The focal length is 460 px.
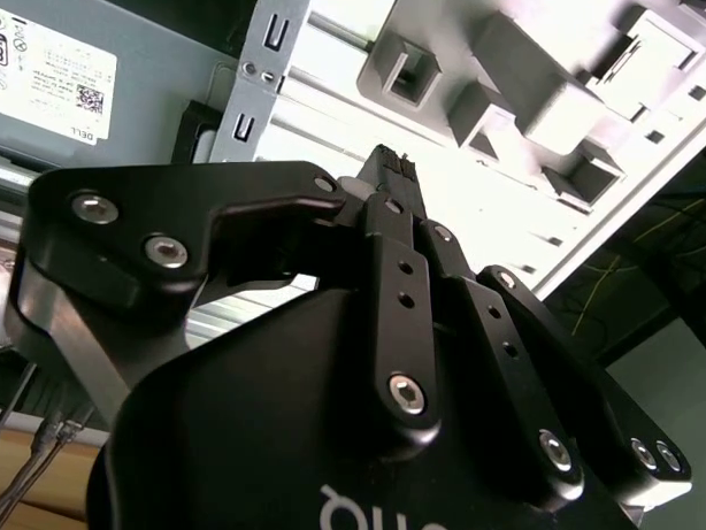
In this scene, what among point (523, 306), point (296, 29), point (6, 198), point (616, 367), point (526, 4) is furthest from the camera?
point (616, 367)

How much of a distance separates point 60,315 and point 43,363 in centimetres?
1.8

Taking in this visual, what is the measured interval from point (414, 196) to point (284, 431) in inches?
4.02

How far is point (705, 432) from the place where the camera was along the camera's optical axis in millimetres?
1488

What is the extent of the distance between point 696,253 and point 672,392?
1.668 ft

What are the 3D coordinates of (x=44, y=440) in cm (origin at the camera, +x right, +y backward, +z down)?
(-36.1, -52.7, 20.6)

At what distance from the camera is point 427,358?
0.079m

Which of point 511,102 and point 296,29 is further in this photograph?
point 511,102

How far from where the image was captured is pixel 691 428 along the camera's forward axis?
1.530 m

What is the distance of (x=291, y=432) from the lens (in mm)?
63

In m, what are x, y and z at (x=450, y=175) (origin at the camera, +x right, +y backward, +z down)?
(0.083, -0.388, -0.076)

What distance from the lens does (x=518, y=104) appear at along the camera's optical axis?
22.6cm

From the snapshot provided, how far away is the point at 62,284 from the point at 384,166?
0.360 feet

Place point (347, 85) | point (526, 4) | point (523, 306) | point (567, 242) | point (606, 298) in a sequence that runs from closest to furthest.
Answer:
point (523, 306) → point (526, 4) → point (347, 85) → point (567, 242) → point (606, 298)

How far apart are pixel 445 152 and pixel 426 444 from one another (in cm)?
33.6

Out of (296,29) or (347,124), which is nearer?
(296,29)

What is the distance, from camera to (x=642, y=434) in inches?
3.78

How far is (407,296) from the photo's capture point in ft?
0.303

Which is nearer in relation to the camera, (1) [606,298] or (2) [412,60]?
(2) [412,60]

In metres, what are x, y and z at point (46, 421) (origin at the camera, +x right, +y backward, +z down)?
(-0.367, -0.541, 0.188)

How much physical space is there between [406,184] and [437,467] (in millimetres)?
102

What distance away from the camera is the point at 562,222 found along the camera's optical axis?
0.424m

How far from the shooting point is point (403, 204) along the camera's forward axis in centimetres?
13.4
